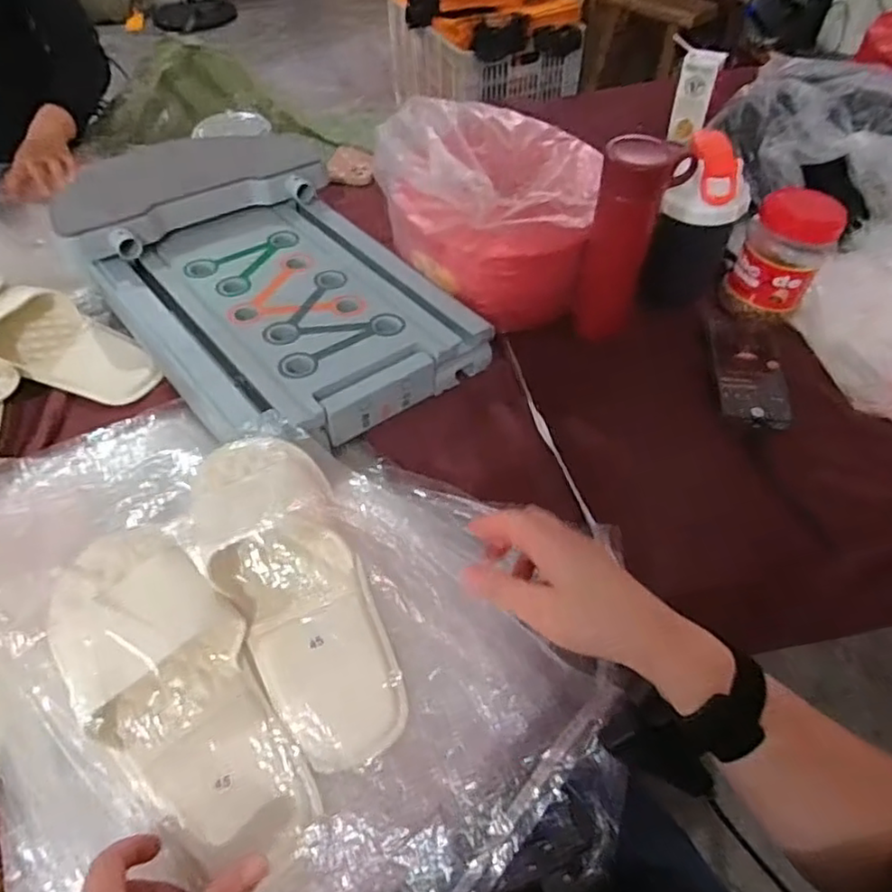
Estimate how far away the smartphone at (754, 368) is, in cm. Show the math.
Edges: (715, 308), (788, 427)
Physical span across the line of sight ≈ 15.9 cm
Span in pixels = √((788 - 715)² + (427 - 308)²) = 140 px
Focal length ≈ 650 px
Distance = focal length × physical span / span in pixels = 650 × 15.9 / 140 = 73.8 cm
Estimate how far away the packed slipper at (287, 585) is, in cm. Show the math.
Edges: (233, 441), (364, 766)
Physical span across the line of sight ≈ 26.9 cm
Span in pixels = √((364 - 233)² + (766 - 441)²) = 350 px
Distance = focal length × physical span / span in pixels = 650 × 26.9 / 350 = 50.0 cm
